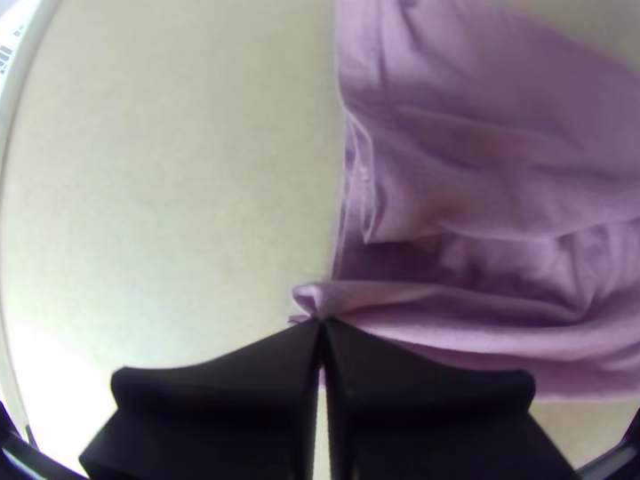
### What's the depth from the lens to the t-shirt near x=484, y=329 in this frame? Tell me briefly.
Looks like 130 mm.

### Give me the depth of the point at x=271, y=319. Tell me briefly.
It's 139 mm away.

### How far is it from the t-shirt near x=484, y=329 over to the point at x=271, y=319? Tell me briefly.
Straight line: 103 mm.

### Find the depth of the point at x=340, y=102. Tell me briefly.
Approximately 136 mm.

